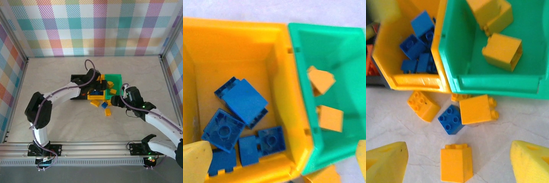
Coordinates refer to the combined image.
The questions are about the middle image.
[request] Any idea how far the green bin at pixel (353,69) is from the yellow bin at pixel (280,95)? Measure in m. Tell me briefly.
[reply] Around 0.125 metres.
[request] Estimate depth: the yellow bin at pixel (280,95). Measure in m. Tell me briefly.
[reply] About 0.190 metres from the camera.
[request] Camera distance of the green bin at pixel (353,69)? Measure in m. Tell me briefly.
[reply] Around 0.224 metres.
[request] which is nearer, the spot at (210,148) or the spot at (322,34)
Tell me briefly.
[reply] The spot at (210,148), I think.
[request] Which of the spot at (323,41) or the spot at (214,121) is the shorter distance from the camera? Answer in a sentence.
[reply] The spot at (214,121) is closer to the camera.
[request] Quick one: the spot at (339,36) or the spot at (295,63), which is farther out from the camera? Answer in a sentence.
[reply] The spot at (339,36) is deeper.
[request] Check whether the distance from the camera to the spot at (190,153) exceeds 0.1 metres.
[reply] nope
